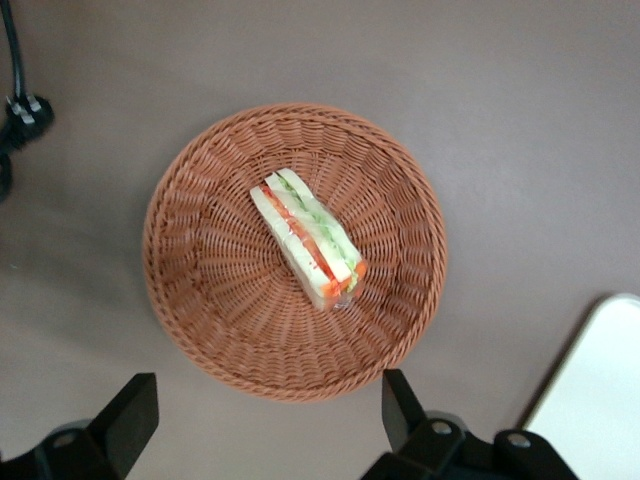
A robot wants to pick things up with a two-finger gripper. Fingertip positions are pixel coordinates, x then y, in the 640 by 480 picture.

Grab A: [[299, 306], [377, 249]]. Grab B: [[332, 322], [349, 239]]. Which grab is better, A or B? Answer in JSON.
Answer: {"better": "A", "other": "slips"}

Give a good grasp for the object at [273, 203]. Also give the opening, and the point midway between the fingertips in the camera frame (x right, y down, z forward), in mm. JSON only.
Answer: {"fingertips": [[271, 266], [365, 221]], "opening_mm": 87, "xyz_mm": [-4, -1, 327]}

